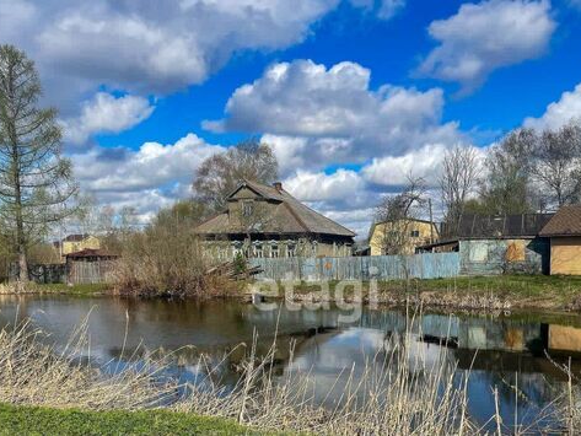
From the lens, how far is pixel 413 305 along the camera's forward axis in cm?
2486

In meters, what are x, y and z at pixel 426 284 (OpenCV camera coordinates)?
(6.70, 3.26, 27.82)

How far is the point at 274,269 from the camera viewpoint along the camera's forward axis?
3326cm

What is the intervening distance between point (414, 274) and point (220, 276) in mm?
10388

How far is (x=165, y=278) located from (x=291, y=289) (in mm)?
6873

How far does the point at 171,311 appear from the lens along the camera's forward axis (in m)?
24.6

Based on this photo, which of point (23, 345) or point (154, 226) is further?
point (154, 226)

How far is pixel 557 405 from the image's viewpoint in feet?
28.6

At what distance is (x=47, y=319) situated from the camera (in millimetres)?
21001

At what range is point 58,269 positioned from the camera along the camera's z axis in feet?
130

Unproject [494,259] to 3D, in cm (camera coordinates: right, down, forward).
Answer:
(1237, 254, 3420)

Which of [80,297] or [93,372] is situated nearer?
[93,372]

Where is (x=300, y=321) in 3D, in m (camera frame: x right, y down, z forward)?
(0.38, 3.90, 21.61)

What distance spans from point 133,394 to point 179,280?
2302 cm

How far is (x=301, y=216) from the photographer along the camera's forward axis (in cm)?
4260

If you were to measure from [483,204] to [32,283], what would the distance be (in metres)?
39.6

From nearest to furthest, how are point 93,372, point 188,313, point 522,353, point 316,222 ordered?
point 93,372 < point 522,353 < point 188,313 < point 316,222

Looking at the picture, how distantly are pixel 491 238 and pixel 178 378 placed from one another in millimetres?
27674

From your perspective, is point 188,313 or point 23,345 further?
point 188,313

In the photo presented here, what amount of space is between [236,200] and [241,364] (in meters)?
28.9

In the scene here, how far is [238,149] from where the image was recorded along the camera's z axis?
60.8 meters

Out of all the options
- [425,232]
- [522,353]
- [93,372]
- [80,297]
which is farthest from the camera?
[425,232]

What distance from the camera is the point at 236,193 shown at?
41.8 m
